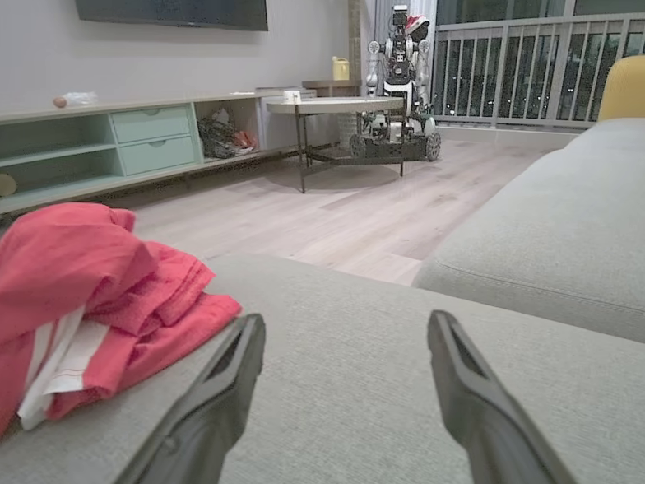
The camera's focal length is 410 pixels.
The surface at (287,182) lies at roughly 2.58 m from the camera.
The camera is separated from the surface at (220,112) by 2.73 m.
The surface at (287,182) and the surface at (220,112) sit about 0.67 m from each other.
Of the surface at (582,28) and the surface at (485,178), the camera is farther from the surface at (582,28).
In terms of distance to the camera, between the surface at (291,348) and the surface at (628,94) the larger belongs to the surface at (628,94).
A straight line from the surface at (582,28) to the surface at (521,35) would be 0.46 m long.
